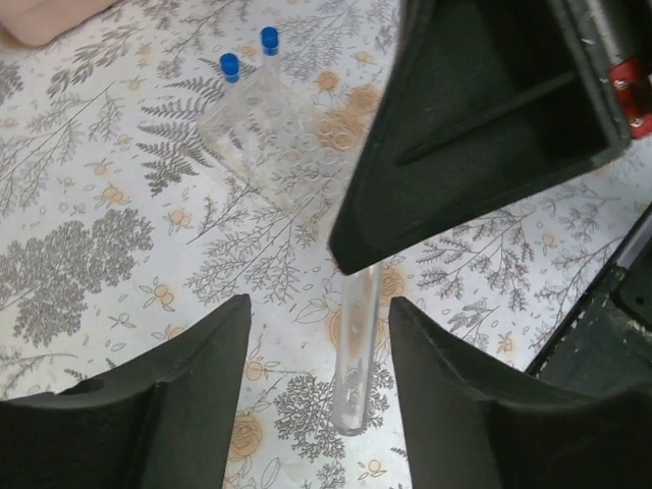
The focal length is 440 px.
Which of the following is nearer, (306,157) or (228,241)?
(228,241)

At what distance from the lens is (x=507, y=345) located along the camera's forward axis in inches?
12.51

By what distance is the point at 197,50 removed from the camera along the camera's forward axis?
409mm

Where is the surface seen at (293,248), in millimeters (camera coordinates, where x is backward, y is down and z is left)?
(-340, 3, 25)

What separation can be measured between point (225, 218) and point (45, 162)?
0.16 m

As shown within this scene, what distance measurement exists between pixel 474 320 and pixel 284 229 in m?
0.16

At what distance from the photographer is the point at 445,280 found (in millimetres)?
335

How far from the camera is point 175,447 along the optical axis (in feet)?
0.25

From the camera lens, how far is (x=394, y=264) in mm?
339

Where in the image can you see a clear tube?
(356, 347)

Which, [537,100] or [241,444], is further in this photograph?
[241,444]

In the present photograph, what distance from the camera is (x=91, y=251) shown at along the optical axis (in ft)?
1.09

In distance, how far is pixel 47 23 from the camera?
1.270 feet

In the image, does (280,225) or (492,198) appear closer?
(492,198)

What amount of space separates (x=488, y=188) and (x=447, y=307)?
22.0cm

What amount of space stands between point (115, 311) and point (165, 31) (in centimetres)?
27.1

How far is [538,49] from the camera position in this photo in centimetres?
11.4

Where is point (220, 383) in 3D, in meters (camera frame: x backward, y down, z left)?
(-0.109, 0.035, 0.026)
